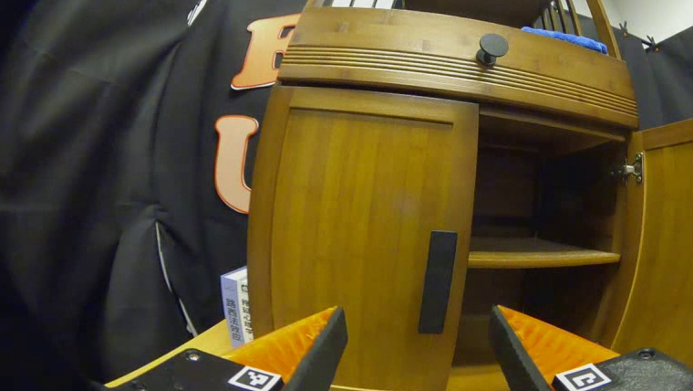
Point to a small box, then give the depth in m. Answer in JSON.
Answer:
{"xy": [236, 305], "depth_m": 0.499}

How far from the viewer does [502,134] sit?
1.408ft

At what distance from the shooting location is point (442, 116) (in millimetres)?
328

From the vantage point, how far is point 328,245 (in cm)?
34.7

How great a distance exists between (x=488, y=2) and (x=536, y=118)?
68.2 centimetres

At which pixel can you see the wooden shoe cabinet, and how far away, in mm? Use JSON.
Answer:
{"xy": [460, 63], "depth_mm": 322}

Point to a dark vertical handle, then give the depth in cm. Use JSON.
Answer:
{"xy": [437, 280], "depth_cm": 31.1}

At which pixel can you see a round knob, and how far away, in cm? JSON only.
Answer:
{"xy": [491, 47], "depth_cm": 28.6}

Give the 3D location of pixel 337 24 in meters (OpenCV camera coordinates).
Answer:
(-0.028, -0.278, 0.359)

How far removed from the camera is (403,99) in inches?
13.24

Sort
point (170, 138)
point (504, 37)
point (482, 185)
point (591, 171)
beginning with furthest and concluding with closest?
point (170, 138) > point (482, 185) > point (591, 171) > point (504, 37)

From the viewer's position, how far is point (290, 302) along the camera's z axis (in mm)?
356

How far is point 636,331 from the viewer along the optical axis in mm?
219

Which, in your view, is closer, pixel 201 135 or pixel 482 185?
pixel 482 185

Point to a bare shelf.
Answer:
(541,254)

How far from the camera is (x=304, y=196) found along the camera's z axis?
35.1 centimetres

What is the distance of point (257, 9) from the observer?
2.715 feet

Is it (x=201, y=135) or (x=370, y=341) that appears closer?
(x=370, y=341)

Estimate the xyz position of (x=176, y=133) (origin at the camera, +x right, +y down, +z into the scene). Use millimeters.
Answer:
(-603, -214, 870)

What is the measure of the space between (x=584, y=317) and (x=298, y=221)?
0.516 metres

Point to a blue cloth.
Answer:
(570,38)

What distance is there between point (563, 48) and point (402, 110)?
28.0 cm

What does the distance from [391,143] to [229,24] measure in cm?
95.8
